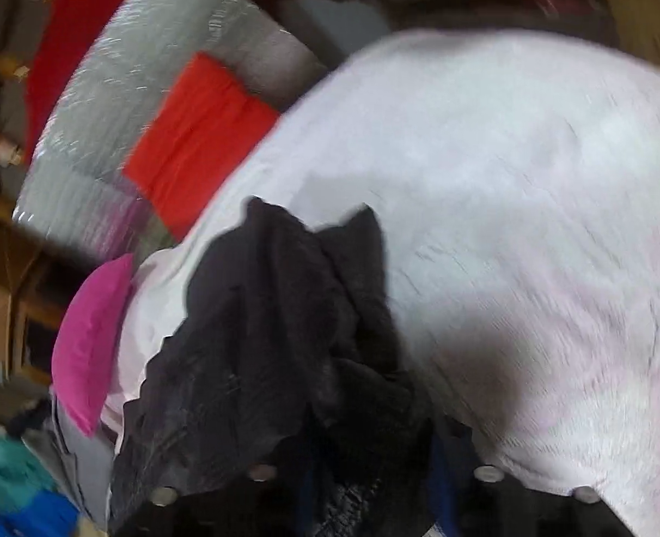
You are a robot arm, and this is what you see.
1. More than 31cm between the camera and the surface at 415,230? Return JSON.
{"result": false}
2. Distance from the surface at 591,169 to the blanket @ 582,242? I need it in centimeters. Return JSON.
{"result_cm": 4.9}
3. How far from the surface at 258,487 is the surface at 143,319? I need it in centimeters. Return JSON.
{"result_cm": 66.6}
